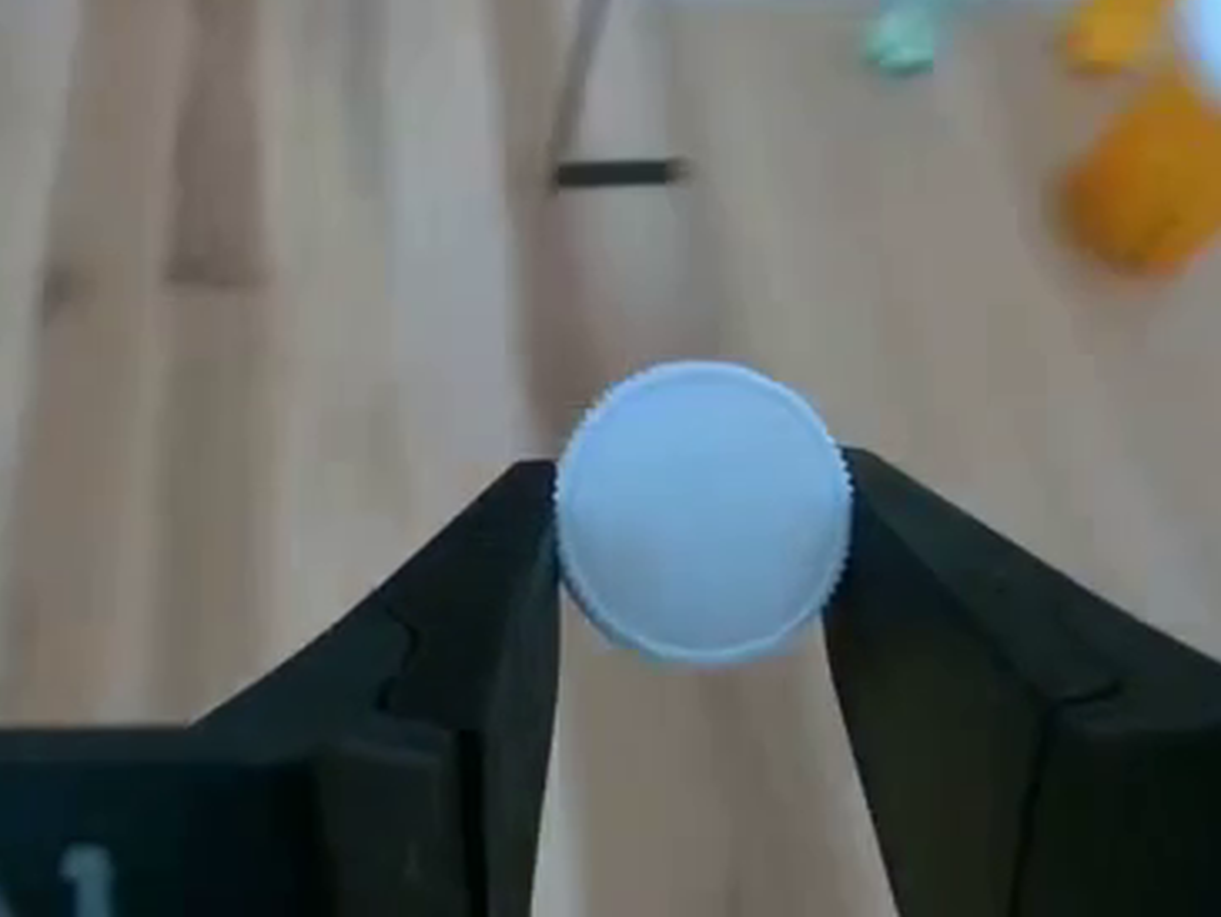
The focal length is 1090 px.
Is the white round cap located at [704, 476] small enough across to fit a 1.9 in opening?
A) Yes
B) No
A
